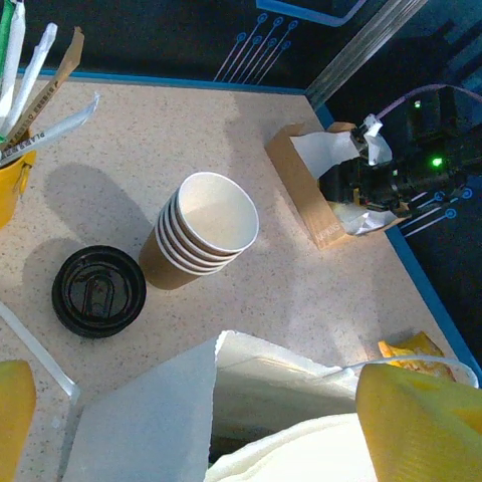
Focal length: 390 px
the round black lid width across (centimeters): 9.1
